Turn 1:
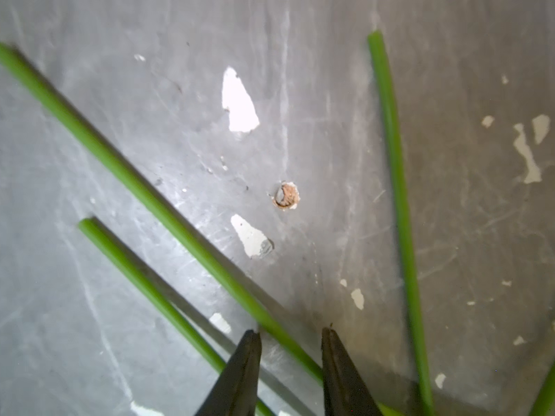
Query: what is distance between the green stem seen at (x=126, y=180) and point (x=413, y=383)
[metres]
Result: 0.147 m.
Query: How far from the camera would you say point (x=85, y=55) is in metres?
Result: 0.087 m.
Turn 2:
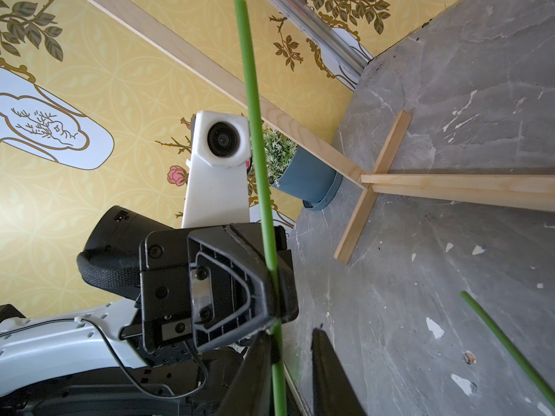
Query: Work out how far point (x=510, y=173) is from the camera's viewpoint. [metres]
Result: 0.237 m.
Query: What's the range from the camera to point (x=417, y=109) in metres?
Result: 0.400 m.
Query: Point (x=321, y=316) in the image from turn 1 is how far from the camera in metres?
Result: 0.099 m.
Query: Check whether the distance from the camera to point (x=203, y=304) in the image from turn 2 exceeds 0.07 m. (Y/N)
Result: Y.
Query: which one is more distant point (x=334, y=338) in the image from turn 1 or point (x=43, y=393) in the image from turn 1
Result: Point (x=43, y=393) in the image from turn 1.
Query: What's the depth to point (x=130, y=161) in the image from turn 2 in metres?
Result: 0.563 m.
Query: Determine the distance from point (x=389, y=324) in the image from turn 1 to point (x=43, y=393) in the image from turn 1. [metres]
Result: 0.154 m.
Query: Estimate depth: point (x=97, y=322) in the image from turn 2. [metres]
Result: 0.272 m.
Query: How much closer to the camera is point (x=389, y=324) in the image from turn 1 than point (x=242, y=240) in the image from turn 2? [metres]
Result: 0.026 m.
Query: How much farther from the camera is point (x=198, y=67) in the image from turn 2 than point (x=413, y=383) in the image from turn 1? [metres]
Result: 0.190 m.
